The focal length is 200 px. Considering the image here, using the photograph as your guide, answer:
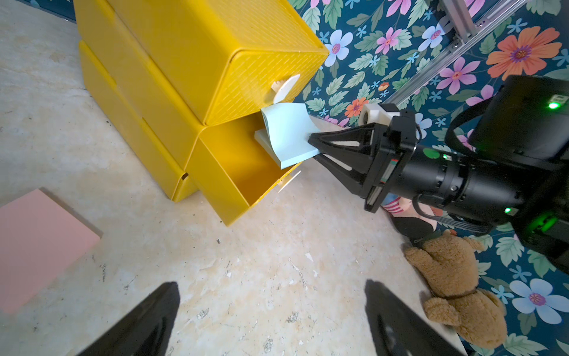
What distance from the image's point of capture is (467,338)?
19.31 inches

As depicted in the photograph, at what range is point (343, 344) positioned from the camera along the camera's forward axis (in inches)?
13.01

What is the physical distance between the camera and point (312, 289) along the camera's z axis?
0.347m

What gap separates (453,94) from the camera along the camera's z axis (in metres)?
0.616

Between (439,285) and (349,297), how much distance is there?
33.2 centimetres

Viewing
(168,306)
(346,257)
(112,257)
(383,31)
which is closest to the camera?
(168,306)

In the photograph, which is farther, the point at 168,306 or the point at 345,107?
the point at 345,107

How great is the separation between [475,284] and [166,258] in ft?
2.358

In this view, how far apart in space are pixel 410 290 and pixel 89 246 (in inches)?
26.11

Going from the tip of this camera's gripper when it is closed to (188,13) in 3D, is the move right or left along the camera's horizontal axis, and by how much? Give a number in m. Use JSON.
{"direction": "left", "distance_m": 0.059}

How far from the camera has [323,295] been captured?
1.164ft

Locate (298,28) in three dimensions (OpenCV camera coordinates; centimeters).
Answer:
(2.8, -16.9, 23.6)

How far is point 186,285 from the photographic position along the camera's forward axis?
247 mm

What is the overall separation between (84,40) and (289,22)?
0.242 meters

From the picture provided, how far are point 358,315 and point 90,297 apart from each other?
16.20 inches

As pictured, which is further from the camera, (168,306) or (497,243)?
(497,243)

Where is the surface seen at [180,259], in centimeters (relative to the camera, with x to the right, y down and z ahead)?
(-12.1, 9.7, 25.7)

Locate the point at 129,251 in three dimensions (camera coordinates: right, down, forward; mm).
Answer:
(-170, 79, 232)

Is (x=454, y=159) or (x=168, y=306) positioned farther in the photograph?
(x=454, y=159)

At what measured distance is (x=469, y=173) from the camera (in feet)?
0.563

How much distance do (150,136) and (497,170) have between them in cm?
34.3

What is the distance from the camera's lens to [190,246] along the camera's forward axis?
0.889 ft

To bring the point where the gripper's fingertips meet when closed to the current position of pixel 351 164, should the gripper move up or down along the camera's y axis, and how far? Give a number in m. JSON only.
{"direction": "up", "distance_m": 0.065}

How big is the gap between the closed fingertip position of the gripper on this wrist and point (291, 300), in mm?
257

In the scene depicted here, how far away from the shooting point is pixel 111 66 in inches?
8.70

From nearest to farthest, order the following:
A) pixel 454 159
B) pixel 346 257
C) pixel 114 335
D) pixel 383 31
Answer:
pixel 114 335 < pixel 454 159 < pixel 346 257 < pixel 383 31

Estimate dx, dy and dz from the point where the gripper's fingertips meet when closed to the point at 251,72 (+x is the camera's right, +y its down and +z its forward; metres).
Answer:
(-0.019, -0.129, 0.061)
